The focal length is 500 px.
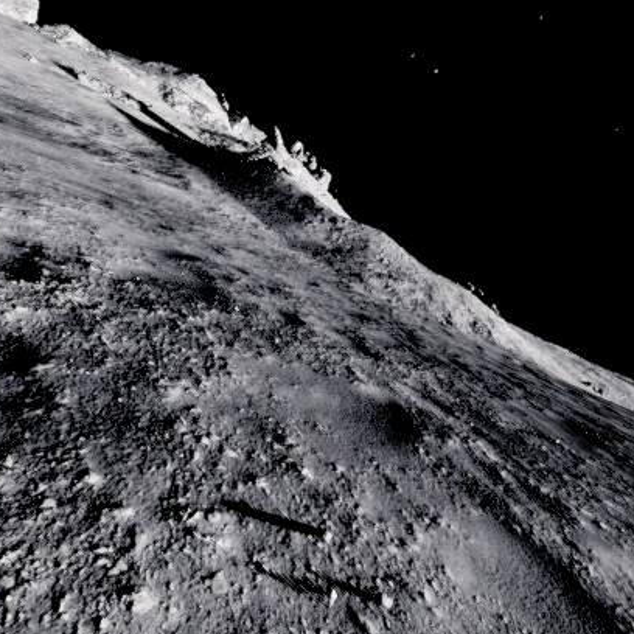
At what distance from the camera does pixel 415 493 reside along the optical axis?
3065mm

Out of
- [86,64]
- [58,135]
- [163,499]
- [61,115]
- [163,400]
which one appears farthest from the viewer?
[86,64]

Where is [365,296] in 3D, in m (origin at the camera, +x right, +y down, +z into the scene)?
(1.48, -0.75, 15.77)

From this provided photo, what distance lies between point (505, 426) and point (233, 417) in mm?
3842

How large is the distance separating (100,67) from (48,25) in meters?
6.80

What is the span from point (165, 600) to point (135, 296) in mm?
3060

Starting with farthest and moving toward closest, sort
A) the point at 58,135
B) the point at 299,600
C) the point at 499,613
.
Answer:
1. the point at 58,135
2. the point at 499,613
3. the point at 299,600

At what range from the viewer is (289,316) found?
6.29 meters

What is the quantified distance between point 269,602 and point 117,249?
4.51 metres

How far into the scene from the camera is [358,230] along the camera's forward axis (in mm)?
27312

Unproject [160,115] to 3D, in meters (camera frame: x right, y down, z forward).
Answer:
(-13.50, -17.42, 39.98)

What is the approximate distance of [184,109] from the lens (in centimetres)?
4644

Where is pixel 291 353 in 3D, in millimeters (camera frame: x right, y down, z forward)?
(-249, 304, 4631)

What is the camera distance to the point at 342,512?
8.28 feet

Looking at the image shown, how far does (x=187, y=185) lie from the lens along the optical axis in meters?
21.8

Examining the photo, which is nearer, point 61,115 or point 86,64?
point 61,115

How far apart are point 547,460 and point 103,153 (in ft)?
64.2

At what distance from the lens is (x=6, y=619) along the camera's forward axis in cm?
132

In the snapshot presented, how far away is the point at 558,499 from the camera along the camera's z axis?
4.11m

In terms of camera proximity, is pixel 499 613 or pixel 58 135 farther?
pixel 58 135

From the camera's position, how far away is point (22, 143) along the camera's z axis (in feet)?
34.5

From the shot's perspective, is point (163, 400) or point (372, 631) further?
point (163, 400)

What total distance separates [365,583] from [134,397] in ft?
4.58
